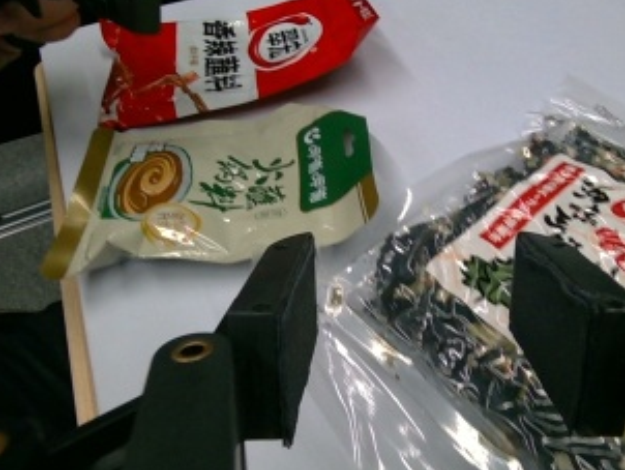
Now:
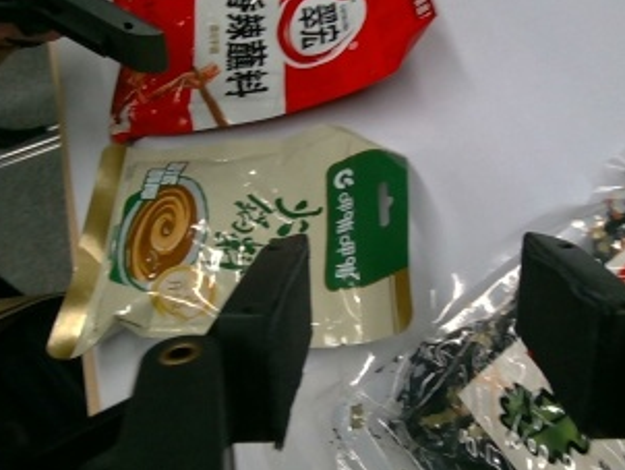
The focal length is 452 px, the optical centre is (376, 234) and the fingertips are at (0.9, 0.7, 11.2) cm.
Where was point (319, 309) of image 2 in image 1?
[297, 227]
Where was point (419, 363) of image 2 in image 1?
[387, 251]
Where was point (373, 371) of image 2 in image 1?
[348, 262]
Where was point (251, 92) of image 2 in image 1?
[227, 88]
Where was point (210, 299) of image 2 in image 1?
[195, 228]
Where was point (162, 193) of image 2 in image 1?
[150, 156]
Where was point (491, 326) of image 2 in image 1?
[447, 219]
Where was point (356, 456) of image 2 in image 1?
[338, 322]
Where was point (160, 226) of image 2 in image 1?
[149, 177]
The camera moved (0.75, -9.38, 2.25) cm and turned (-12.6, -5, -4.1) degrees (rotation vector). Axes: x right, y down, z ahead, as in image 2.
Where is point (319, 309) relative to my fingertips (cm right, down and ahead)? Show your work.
In image 1: (297, 227)
Lens distortion: small
With the camera's turn undone = (297, 227) rotated by (12.6, 5, 4.1) degrees = (340, 122)
Disparity in y = 122 - 309 = -187 px
Pixels from centre = 122 - 234 = -112 px
Depth = (focal length * move down - pixels from centre * move ahead) / disparity = (452 * (-9.38) - (-112) * 2.25) / (-187) = (-4239.76 - (-252)) / (-187) = -3987.76 / (-187) = 21.3 cm
Right of the camera = (x - centre x) * depth / focal length = (319 - 376) * 21.3 / 452 = -2.7 cm
Down from the camera = (y - centre y) * depth / focal length = (309 - 234) * 21.3 / 452 = 3.5 cm
Offset = (right, down, depth) - fingertips = (-2.7, 3.5, 21.3) - (0.9, 0.7, 11.2) = (-3.6, 2.8, 10.1) cm
Would the fingertips close on that exact spot? no
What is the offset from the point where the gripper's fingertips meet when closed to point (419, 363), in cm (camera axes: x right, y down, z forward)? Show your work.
In image 1: (387, 251)
Lens distortion: small
With the camera's turn undone = (387, 251) rotated by (12.6, 5, 4.1) degrees = (430, 153)
Disparity in y = 153 - 363 = -210 px
Pixels from centre = 153 - 234 = -81 px
Depth = (focal length * move down - pixels from centre * move ahead) / disparity = (452 * (-9.38) - (-81) * 2.25) / (-210) = (-4239.76 - (-182.25)) / (-210) = -4057.51 / (-210) = 19.3 cm
Right of the camera = (x - centre x) * depth / focal length = (419 - 376) * 19.3 / 452 = 1.8 cm
Down from the camera = (y - centre y) * depth / focal length = (363 - 234) * 19.3 / 452 = 5.5 cm
Offset = (right, down, depth) - fingertips = (1.8, 5.5, 19.3) - (0.9, 0.7, 11.2) = (0.9, 4.8, 8.1) cm
Would the fingertips close on that exact spot? no
